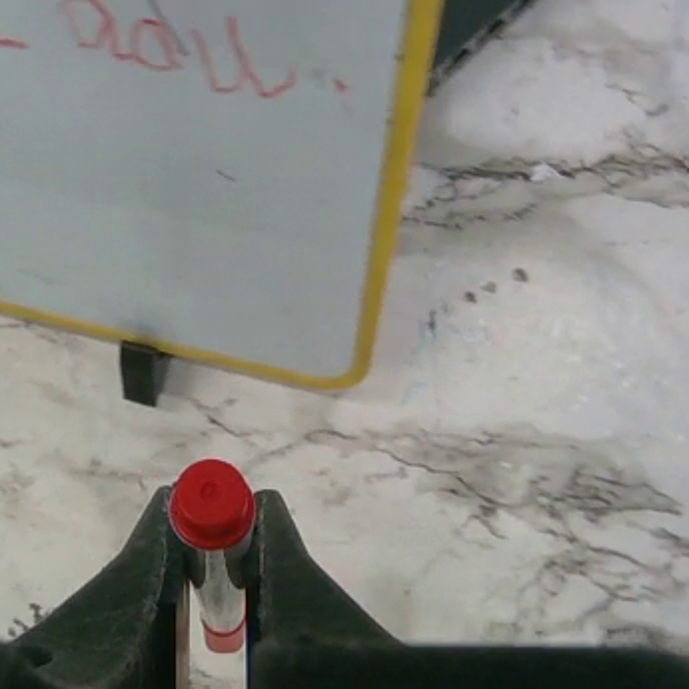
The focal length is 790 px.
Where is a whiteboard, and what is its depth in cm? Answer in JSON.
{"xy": [106, 128], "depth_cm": 19.3}
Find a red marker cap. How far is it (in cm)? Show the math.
Pixel: (212, 500)
Edges: (211, 460), (211, 550)
Apparent size = 550 - 460 = 90 px
Physical size ~ 1.3 cm
Distance from the camera = focal length * physical size / apparent size = 790 * 1.3 / 90 = 11.4 cm
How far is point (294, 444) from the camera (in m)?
0.298
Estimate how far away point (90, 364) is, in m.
0.309
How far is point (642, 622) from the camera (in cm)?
28.1
